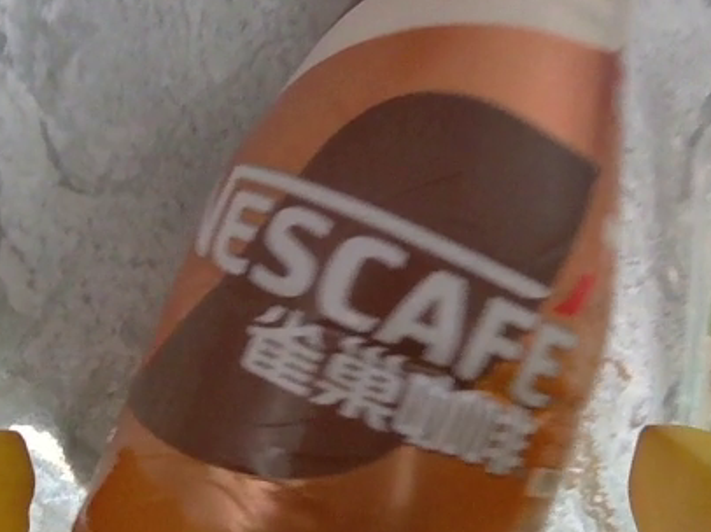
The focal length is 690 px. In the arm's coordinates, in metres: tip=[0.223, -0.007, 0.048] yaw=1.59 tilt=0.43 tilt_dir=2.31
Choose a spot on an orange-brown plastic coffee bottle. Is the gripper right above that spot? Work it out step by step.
Orange-brown plastic coffee bottle: pixel (424, 261)
Going straight down, the gripper lands at: (328, 467)
Gap right in the picture ≈ 0.005 m
Gap up in the picture ≈ 0.033 m
Picture right, in the arm's axes = (cos(yaw), sin(yaw)) = (cos(1.59), sin(1.59)) = (-0.019, 1.000)
Picture up, in the arm's axes = (-sin(yaw), cos(yaw)) = (-1.000, -0.019)
Move = gap right · picture right + gap up · picture up = 0.005 · (-0.019, 1.000) + 0.033 · (-1.000, -0.019) = (-0.033, 0.004) m
Target = tip + move = (0.223, -0.007) + (-0.033, 0.004) = (0.190, -0.003) m
Length of the move = √((-0.033)² + 0.004²) = 0.033 m
Lined up (within 0.02 m)? 0.033 ≥ 0.02, so no
